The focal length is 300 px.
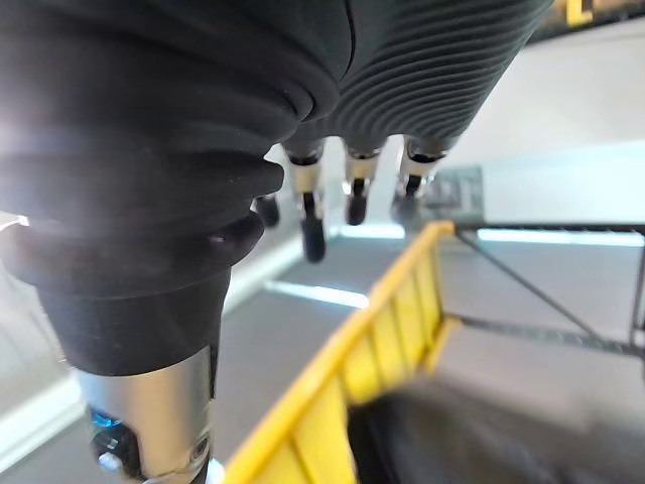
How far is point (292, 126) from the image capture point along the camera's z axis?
69mm

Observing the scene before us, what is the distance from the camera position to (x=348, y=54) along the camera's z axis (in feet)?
0.212

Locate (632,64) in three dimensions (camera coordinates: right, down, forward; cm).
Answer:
(143.2, -87.4, 132.7)

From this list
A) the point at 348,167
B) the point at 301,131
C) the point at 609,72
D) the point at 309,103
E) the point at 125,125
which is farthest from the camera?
the point at 609,72

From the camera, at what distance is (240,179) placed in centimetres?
6.2

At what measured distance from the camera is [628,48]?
1.307 m

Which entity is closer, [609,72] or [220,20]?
[220,20]

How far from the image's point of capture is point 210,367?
8.3cm

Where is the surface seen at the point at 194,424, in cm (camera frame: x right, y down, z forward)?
(-3.4, 4.7, 8.5)

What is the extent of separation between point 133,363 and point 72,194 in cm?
3.7

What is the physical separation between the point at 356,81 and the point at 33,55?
0.068 metres

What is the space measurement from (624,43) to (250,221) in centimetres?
209.3

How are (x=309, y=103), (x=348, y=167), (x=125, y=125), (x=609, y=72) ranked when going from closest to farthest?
1. (x=125, y=125)
2. (x=309, y=103)
3. (x=348, y=167)
4. (x=609, y=72)

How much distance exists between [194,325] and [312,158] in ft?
0.315

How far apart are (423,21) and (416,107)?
0.106 feet

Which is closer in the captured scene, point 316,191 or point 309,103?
point 309,103

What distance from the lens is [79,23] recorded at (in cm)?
3.6

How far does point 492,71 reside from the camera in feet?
0.262

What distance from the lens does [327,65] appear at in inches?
2.40

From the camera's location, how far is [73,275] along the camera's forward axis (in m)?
0.050

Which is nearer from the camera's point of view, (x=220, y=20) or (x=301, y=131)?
(x=220, y=20)

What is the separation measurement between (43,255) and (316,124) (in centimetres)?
8.4

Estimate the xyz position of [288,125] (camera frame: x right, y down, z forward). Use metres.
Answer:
(-0.006, -0.029, 0.067)
